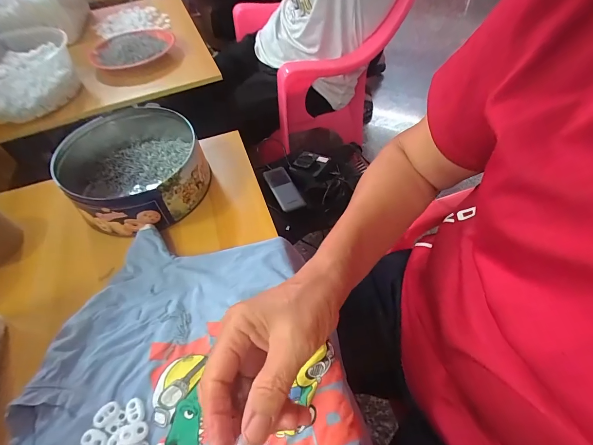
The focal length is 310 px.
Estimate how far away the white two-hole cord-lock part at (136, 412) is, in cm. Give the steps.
Edge pixels: (135, 397), (135, 422)
Physical size ~ 2.3 cm
Size in pixels = 422 - 397 = 25 px
Depth = focal length * physical size / size in pixels = 310 * 2.3 / 25 = 28.5 cm
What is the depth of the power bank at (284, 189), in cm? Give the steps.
Edge pixels: (272, 168), (296, 209)
Physical size ~ 10.3 cm
Size in pixels = sqrt((296 - 272)**2 + (209 - 168)**2) = 48 px
Depth = focal length * physical size / size in pixels = 310 * 10.3 / 48 = 66.5 cm
